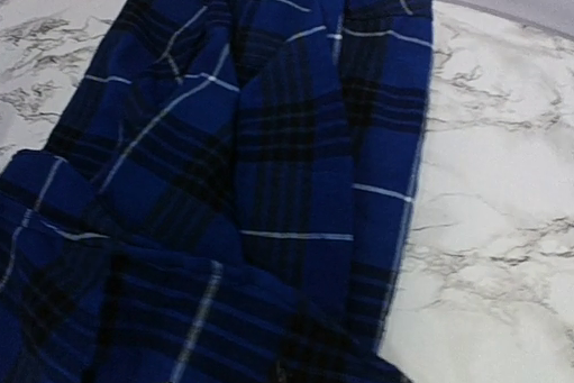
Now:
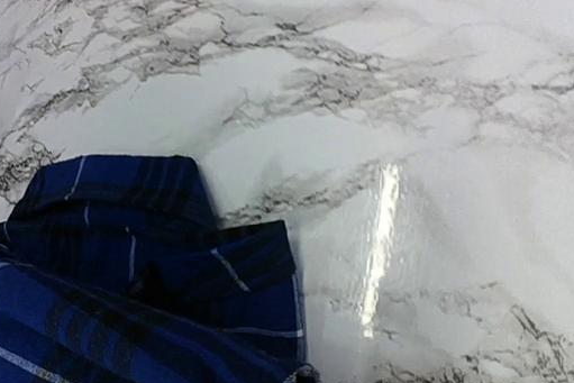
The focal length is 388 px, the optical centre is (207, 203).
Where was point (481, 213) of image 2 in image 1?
[433, 365]
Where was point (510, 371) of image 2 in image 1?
out of view
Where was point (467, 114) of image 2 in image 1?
[435, 279]
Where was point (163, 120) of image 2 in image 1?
hidden
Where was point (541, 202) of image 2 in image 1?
[482, 357]
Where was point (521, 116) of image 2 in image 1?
[478, 284]
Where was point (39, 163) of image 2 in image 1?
hidden
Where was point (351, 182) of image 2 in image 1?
hidden
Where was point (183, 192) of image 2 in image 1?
hidden
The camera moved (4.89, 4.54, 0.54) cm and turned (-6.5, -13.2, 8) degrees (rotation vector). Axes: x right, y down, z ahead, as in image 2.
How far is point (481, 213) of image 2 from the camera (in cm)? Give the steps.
Same point in image 1: (433, 365)
Lens distortion: too large to triangulate
Depth by eye: about 14.4 cm
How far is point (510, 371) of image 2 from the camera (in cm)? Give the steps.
Same point in image 1: out of view, so can't triangulate
Depth by eye: about 12.1 cm
